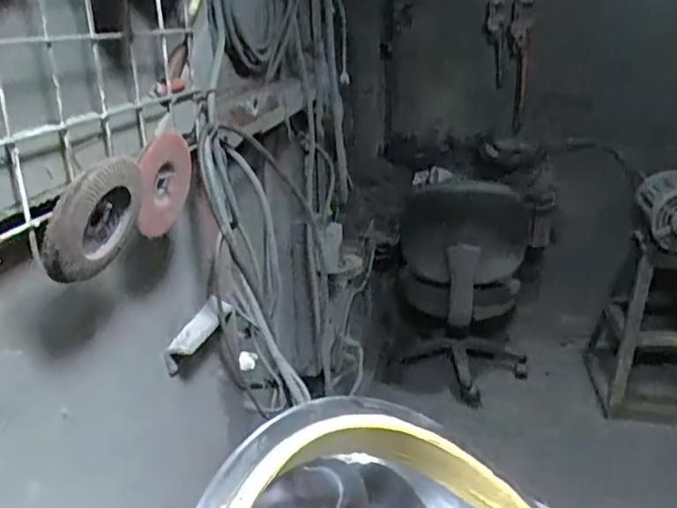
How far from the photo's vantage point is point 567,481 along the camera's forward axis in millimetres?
1942

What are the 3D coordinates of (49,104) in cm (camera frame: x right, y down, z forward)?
(-20.5, -10.6, 45.0)

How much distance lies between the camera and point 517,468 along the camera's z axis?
1.931 metres

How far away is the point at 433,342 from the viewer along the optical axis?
7.205ft

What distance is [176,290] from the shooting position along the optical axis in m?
0.711

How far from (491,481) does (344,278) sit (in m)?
1.029

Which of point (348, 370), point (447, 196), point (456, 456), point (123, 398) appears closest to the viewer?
point (456, 456)

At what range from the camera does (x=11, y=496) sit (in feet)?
1.607

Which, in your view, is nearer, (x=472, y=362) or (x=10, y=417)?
(x=10, y=417)

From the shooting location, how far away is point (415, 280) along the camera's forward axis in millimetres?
1915

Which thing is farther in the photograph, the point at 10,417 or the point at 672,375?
the point at 672,375

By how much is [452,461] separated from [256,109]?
2.060ft

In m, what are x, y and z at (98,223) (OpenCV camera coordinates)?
(-0.177, -0.022, 0.469)

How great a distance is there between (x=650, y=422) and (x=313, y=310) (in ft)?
3.930

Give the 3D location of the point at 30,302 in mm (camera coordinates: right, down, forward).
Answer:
(-235, 37, 485)

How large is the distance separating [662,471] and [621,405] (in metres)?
0.311

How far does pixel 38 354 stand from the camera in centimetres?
50.7

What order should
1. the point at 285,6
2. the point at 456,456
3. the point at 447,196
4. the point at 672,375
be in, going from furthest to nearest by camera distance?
the point at 672,375 → the point at 447,196 → the point at 285,6 → the point at 456,456

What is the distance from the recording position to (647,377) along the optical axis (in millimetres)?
2055

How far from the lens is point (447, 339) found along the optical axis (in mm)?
2200

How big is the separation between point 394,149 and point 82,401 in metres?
1.629

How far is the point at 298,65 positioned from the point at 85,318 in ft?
2.508

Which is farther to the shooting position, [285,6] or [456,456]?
[285,6]
